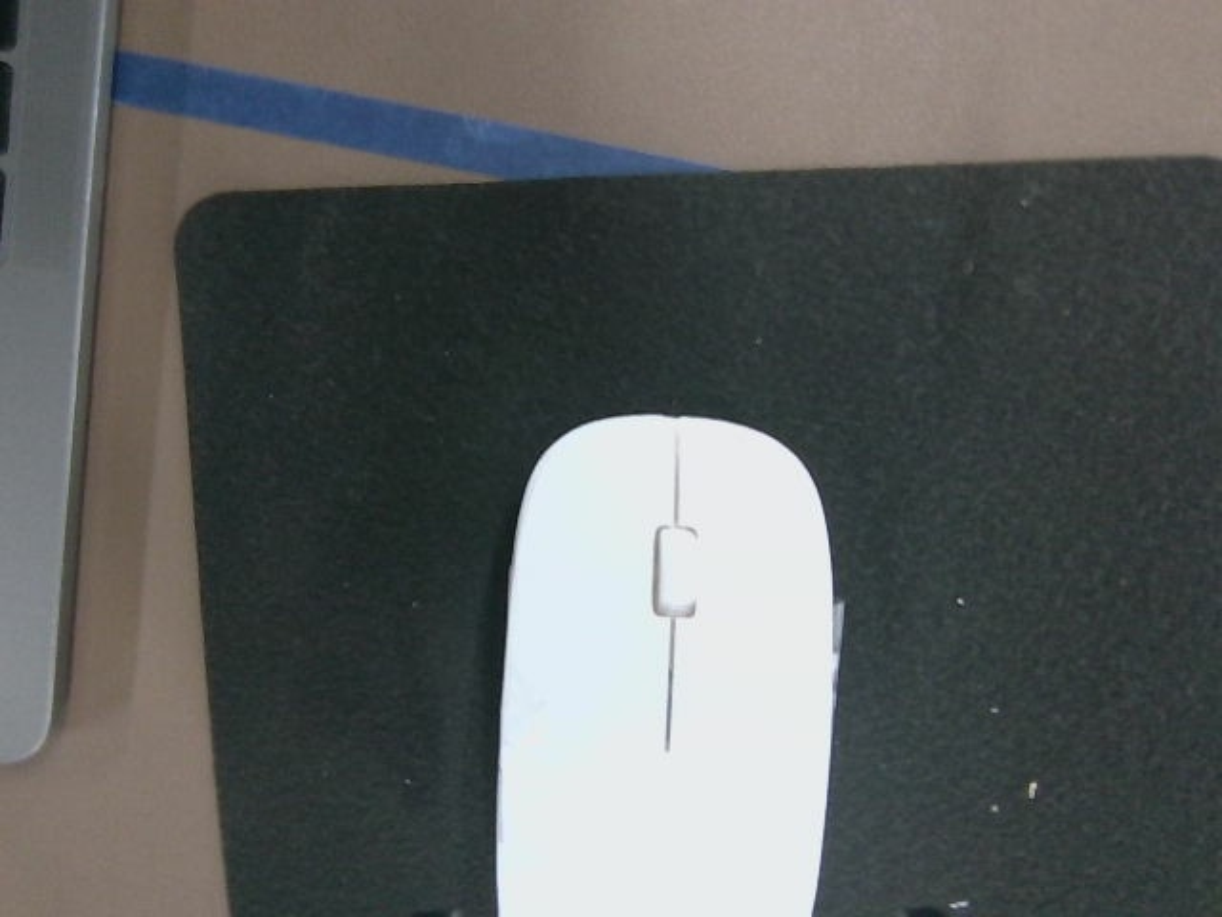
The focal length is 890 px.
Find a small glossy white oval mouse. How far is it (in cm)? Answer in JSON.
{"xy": [669, 696], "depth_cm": 15.3}
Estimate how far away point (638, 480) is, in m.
0.15
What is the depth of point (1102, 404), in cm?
17.2
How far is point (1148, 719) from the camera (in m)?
0.18
